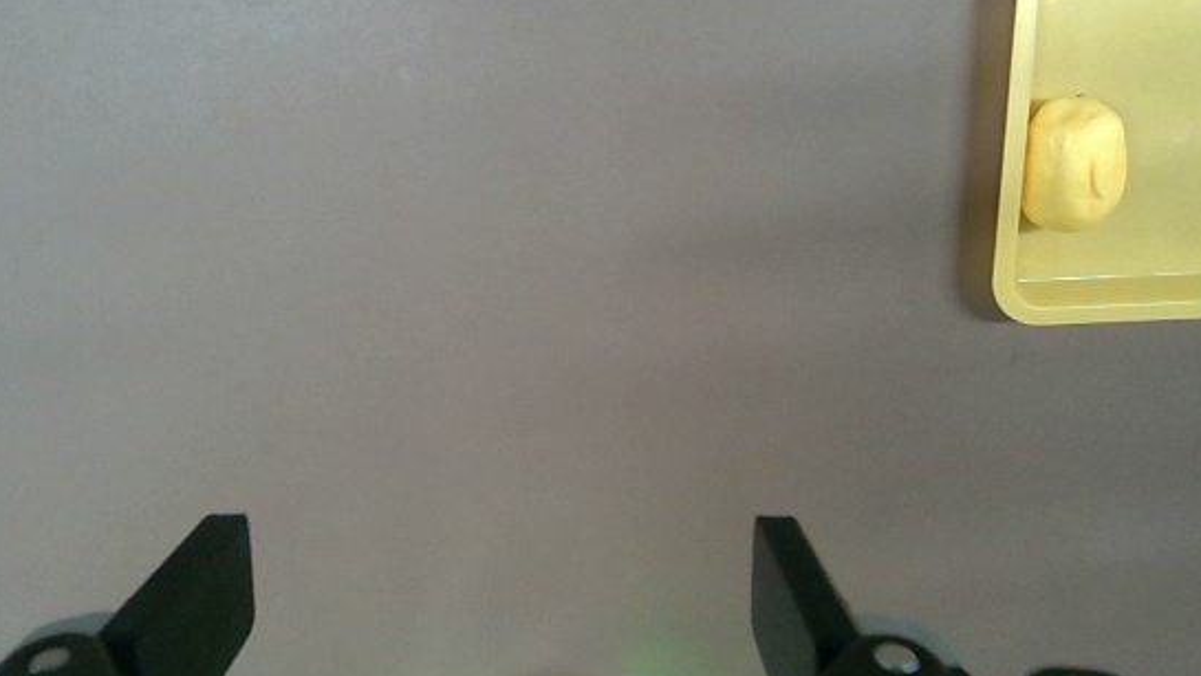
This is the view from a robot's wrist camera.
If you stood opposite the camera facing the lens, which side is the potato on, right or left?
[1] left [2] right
1
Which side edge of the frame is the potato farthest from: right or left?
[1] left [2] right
1
